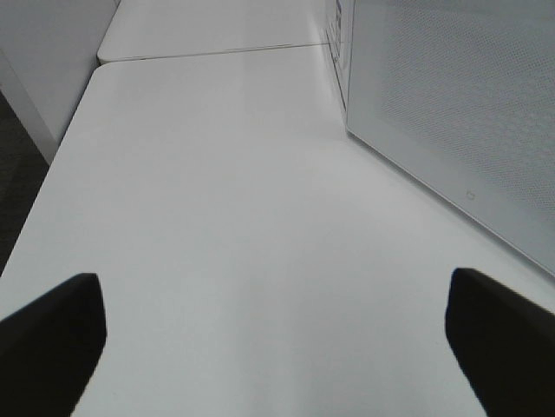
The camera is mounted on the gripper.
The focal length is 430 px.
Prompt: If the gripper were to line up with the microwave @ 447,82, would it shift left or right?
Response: Right.

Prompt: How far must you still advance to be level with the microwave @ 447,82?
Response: Around 266 mm.

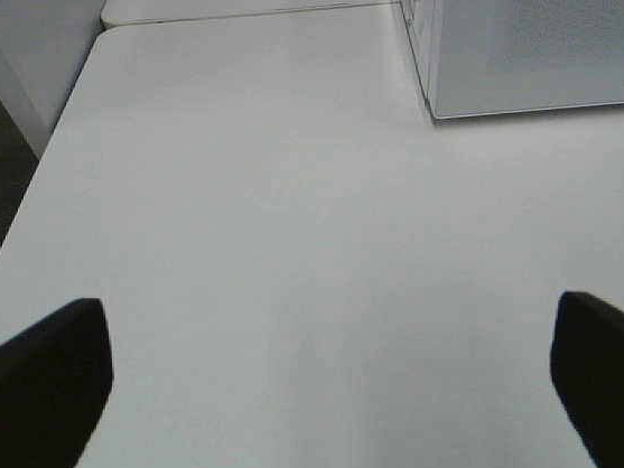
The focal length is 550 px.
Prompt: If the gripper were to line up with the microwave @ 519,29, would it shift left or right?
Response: Right.

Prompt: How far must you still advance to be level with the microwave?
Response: Around 347 mm.

